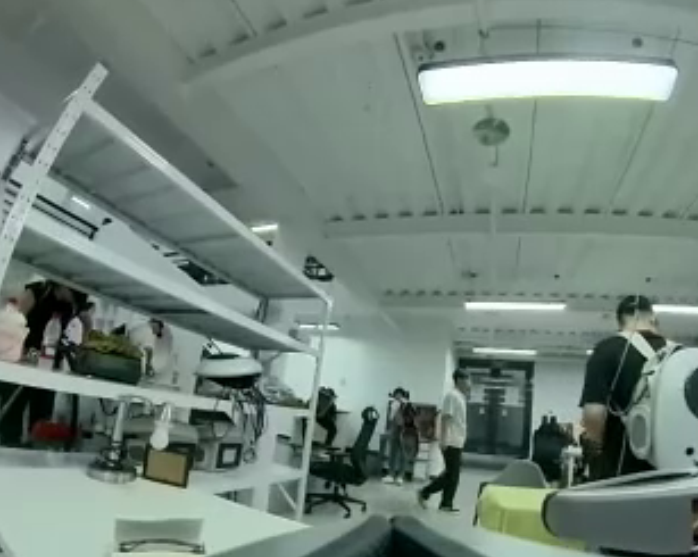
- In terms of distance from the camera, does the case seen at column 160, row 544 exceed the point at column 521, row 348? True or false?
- false
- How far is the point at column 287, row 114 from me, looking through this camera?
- 231 cm
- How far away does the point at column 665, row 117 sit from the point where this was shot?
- 156 cm
